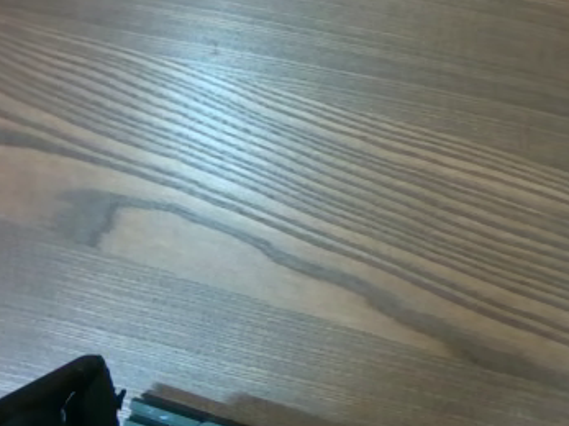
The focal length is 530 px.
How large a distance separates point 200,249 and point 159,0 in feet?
0.643

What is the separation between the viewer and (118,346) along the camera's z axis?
1.312 feet

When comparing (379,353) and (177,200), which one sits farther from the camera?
(177,200)

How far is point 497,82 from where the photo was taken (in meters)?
0.365

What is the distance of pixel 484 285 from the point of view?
351 mm

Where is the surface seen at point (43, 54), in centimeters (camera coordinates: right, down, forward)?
(-18.2, -12.2, 44.1)

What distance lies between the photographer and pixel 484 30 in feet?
1.217

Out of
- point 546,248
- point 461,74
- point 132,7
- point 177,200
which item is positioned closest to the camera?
point 546,248

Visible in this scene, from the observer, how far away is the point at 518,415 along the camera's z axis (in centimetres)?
33.7

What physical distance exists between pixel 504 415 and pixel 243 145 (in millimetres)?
262

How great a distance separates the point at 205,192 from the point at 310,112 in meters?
0.096

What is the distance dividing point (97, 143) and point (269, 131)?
5.11 inches

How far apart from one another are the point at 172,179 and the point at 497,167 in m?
0.235

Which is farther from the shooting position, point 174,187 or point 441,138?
point 174,187

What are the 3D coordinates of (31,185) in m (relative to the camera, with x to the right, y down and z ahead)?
(-0.184, -0.021, 0.429)

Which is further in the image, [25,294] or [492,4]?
[25,294]

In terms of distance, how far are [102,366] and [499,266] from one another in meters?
0.307

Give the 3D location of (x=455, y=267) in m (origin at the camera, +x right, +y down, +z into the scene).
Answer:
(0.118, 0.038, 0.357)

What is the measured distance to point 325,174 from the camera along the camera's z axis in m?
0.383

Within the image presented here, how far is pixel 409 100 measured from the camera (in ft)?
1.236

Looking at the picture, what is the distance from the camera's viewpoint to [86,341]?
40.5cm

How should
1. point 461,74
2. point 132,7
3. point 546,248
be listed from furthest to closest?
point 132,7 > point 461,74 > point 546,248

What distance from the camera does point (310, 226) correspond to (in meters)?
0.381
